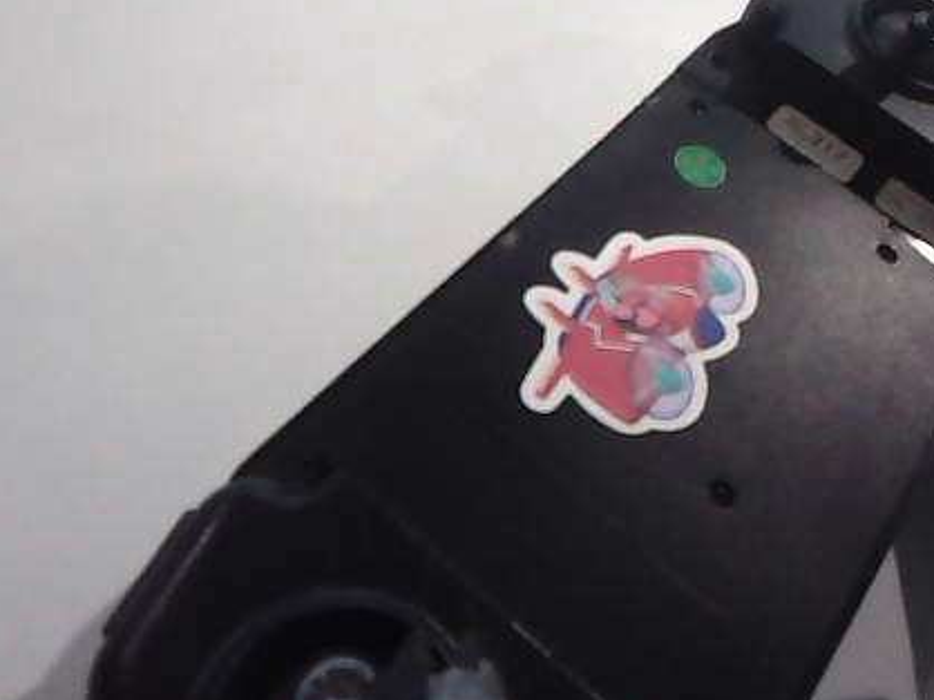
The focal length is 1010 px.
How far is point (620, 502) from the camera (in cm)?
15.7
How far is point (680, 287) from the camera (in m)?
0.18
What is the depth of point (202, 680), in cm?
12.0
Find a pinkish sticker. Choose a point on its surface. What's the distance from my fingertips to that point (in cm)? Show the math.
Where the fingertips would meet: at (438, 673), depth: about 9.5 cm
Pinkish sticker: at (633, 329), depth: about 17.5 cm
Forward = object depth - fingertip depth = 17.5 - 9.5 = 8.0 cm
Right of the fingertips: about 2.6 cm
Down from the fingertips: about -2.7 cm
Straight-line distance = sqrt(forward^2 + right^2 + down^2) = sqrt(8.0^2 + 2.6^2 + (-2.7)^2) = 8.8 cm
